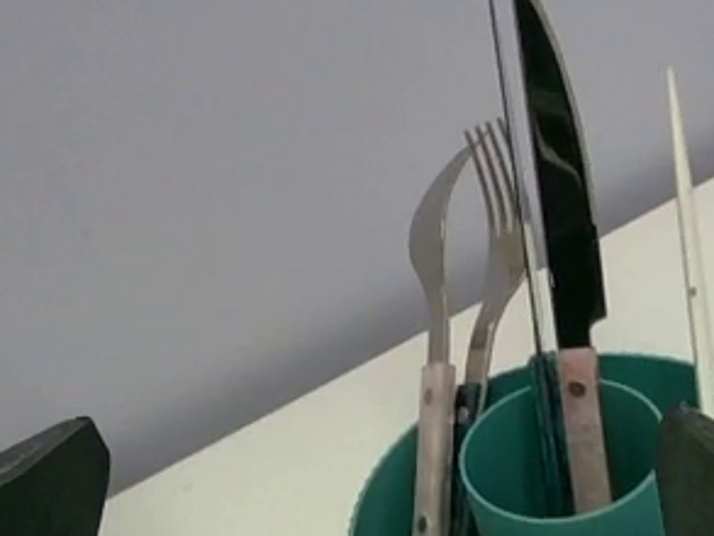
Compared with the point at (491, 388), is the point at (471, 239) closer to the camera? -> Nope
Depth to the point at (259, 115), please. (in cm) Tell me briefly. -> Approximately 49.5 cm.
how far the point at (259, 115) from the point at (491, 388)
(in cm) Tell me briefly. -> My estimate is 22.1 cm.
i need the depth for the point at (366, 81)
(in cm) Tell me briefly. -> Maybe 51.3 cm.
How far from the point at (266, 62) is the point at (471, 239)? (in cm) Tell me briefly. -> About 16.5 cm apart.
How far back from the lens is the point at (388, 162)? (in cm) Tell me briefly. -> Estimated at 53.5 cm.
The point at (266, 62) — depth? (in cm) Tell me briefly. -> Around 48.7 cm.
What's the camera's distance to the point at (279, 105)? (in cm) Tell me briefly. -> The depth is 49.8 cm.
